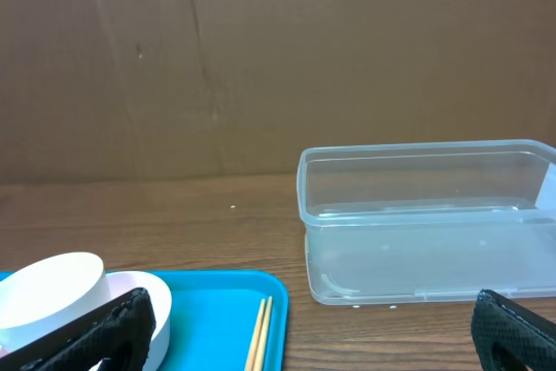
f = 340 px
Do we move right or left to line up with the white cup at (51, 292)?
left
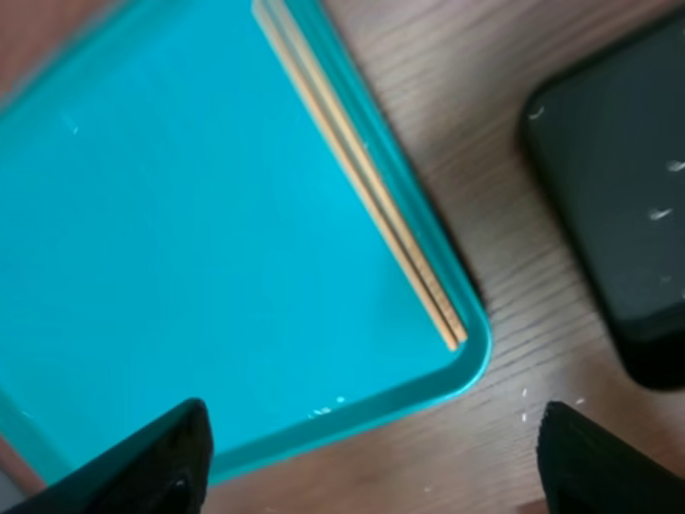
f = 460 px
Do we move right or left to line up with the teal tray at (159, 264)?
left
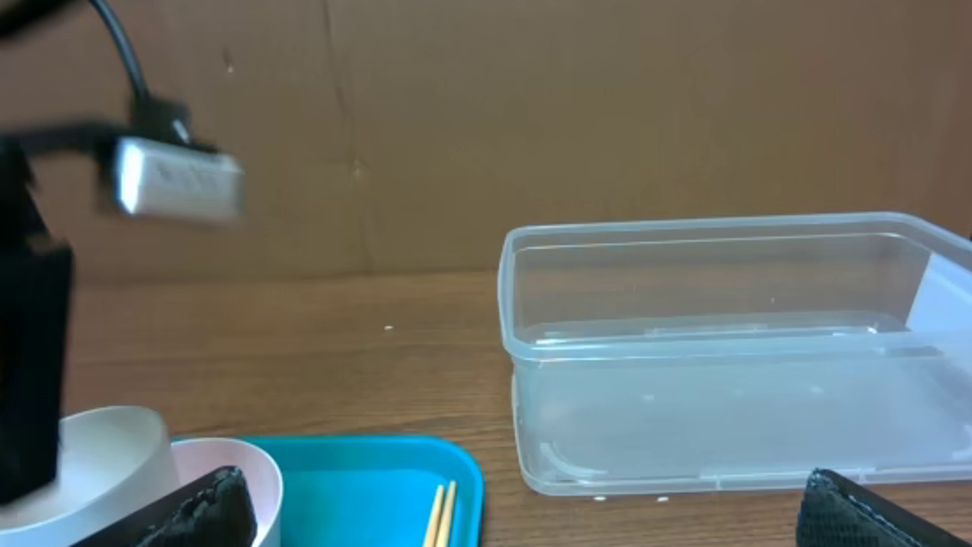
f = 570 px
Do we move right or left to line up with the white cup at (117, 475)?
left
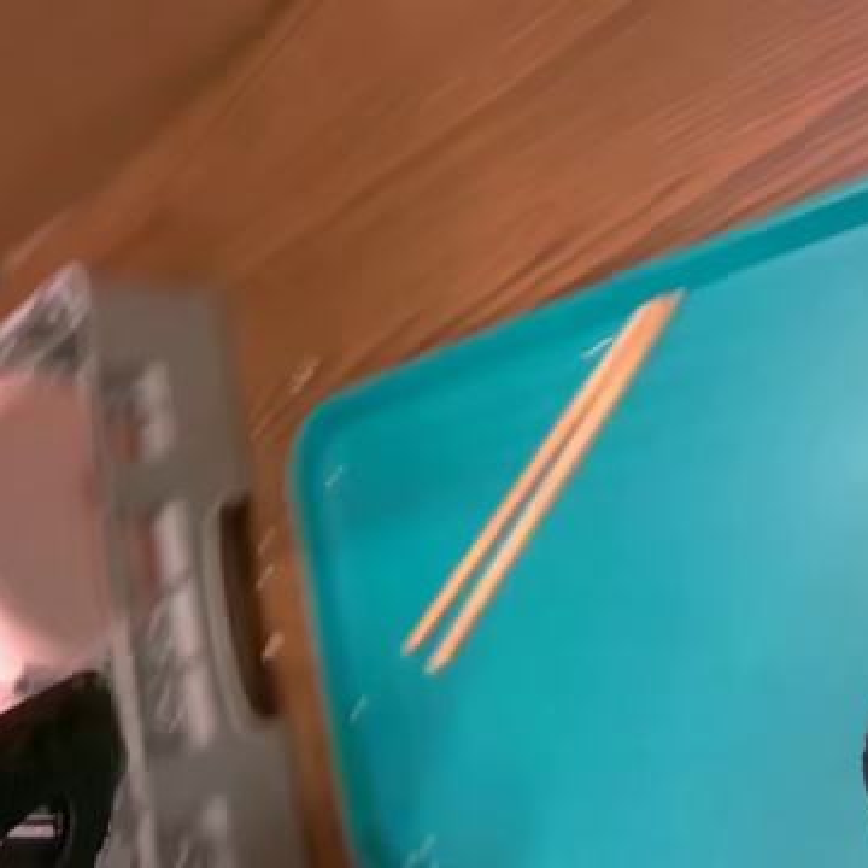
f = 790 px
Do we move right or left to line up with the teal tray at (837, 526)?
right
